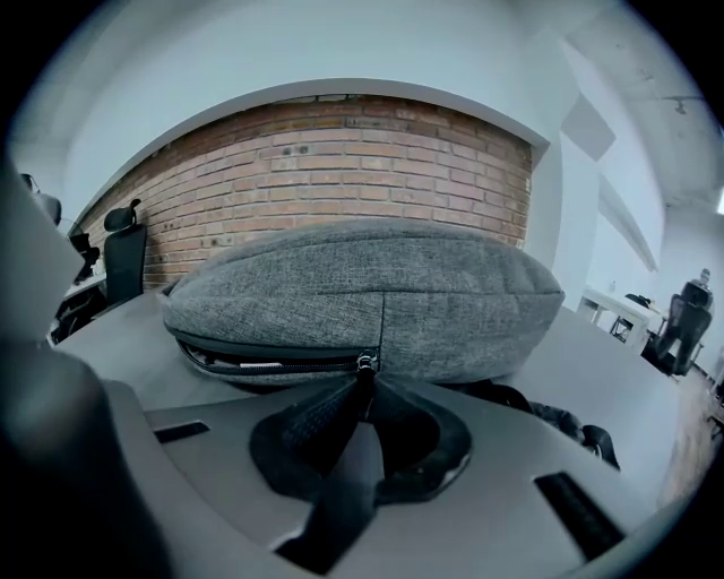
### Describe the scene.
A grey zippered bag lies on a pale table, seen through a fisheye lens with part of a gripper in the foreground. Behind it are a red-brown brick wall and white walls. Dark office chairs and other desks stand off to the left and right.

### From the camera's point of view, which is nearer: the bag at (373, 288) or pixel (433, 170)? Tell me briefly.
It's the bag at (373, 288).

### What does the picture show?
A fisheye view of a grey bag lying on a table in an office with a brick wall.

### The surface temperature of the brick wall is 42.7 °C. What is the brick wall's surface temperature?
The brick wall's surface temperature is 42.7 °C.

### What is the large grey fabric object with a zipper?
It is a grey fabric bag, which looks like a backpack lying down.

